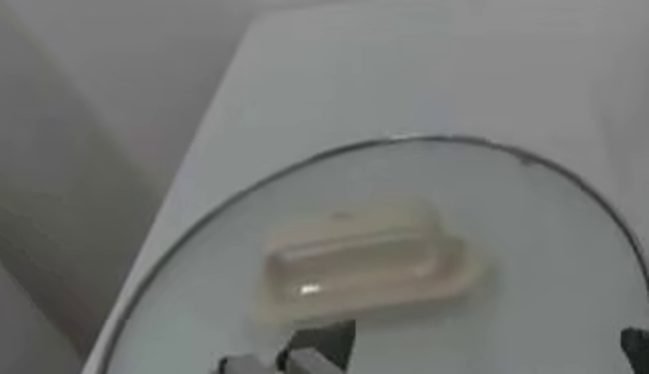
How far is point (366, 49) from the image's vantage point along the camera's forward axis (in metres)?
0.57

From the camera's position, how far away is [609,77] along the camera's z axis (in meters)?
0.45

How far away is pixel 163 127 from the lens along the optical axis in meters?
0.78

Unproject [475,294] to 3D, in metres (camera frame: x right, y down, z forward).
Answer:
(0.079, 0.056, 0.336)

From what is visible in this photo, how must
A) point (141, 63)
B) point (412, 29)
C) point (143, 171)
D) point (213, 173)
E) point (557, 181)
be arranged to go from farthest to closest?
point (143, 171) > point (141, 63) > point (412, 29) > point (213, 173) > point (557, 181)

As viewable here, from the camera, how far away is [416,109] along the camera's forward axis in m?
0.48

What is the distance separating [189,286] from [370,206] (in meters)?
0.14

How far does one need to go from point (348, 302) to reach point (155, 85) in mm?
490

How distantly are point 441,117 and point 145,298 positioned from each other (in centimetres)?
22.3

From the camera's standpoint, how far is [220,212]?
44.7cm

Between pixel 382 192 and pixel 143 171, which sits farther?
pixel 143 171

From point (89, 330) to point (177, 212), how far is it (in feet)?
2.14

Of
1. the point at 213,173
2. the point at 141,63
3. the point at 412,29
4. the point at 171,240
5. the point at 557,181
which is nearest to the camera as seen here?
the point at 557,181

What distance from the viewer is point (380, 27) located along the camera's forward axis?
0.59 metres

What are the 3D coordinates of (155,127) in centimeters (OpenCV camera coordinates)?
(-18.0, -6.6, 77.9)

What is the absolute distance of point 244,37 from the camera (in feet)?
2.26

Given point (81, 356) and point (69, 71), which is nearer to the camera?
point (69, 71)

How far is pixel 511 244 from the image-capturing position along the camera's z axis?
353 millimetres

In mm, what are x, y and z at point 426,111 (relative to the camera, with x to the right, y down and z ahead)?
(75, -55, 477)

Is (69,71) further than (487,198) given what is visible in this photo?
Yes

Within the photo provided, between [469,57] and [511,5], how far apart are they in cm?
8.9

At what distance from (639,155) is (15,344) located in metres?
0.65

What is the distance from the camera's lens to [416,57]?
0.54m
